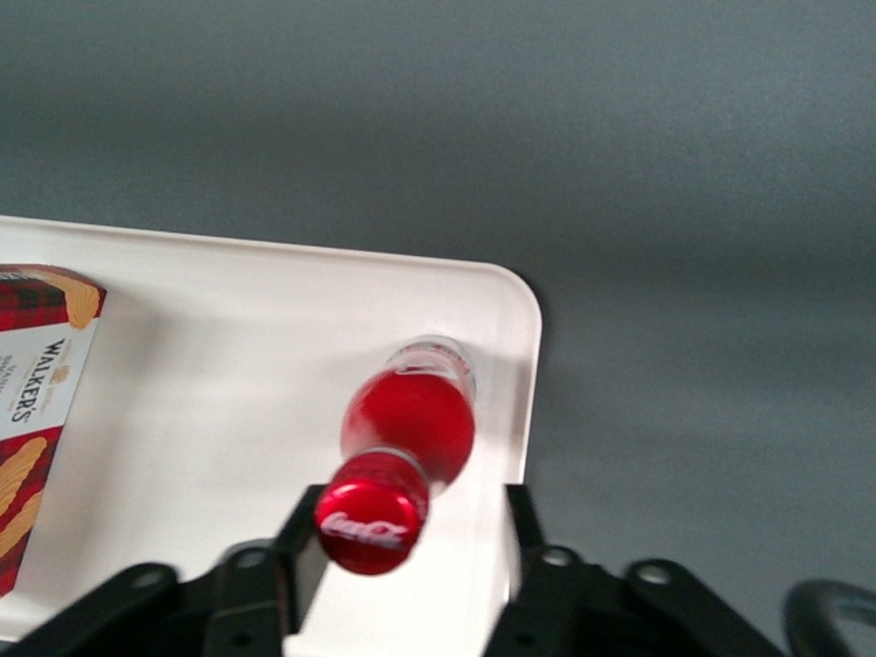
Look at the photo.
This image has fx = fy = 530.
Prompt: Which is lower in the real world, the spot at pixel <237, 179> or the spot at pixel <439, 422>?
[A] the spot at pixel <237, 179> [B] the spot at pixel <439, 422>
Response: A

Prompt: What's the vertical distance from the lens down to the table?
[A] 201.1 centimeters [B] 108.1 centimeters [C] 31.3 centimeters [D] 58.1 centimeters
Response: C

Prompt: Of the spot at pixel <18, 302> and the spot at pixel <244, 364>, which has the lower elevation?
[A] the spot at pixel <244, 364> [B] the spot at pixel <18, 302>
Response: A

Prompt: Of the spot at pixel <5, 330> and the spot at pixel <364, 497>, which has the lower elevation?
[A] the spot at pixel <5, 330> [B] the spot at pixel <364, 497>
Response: A

